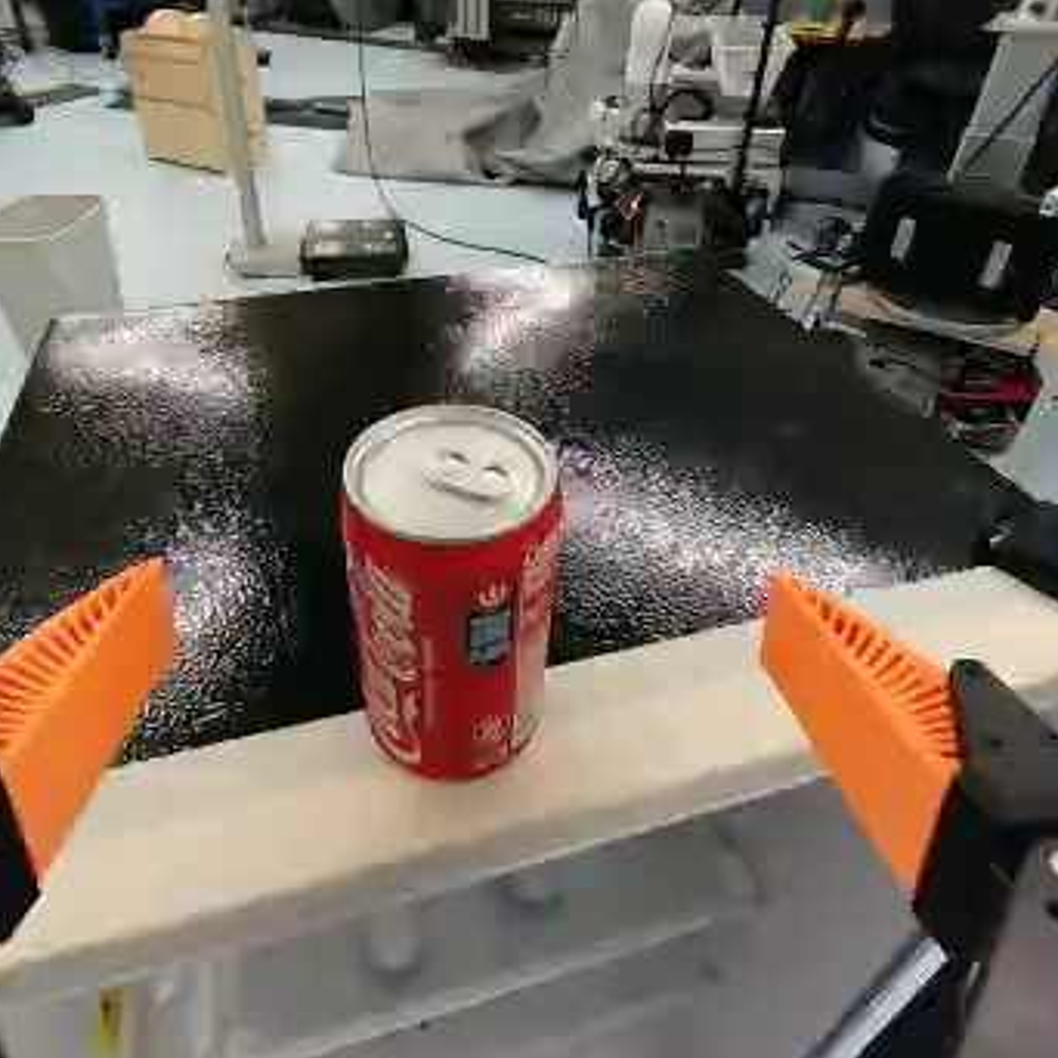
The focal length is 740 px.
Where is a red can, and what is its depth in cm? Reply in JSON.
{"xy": [450, 484], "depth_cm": 18.4}
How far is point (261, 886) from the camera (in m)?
0.206
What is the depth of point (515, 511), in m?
0.178
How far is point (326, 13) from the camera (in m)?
7.148
